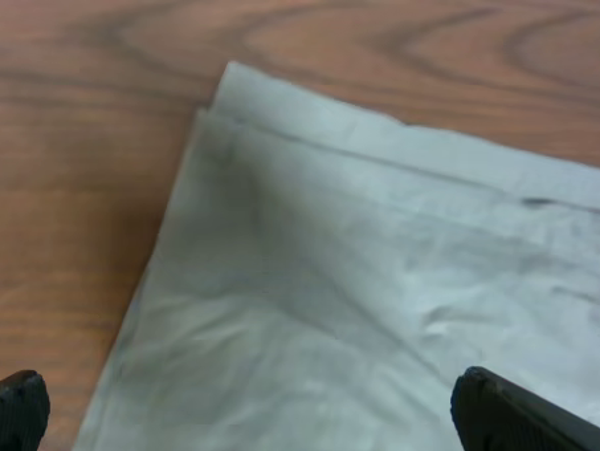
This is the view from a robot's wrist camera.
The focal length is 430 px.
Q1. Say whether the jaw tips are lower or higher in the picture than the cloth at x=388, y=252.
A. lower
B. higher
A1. A. lower

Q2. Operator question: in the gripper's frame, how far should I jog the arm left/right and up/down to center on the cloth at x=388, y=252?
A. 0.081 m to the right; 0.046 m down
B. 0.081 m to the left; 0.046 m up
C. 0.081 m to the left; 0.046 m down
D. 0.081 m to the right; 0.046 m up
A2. A. 0.081 m to the right; 0.046 m down

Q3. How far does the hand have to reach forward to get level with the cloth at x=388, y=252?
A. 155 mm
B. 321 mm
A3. A. 155 mm

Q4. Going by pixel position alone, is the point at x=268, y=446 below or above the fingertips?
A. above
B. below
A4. B. below

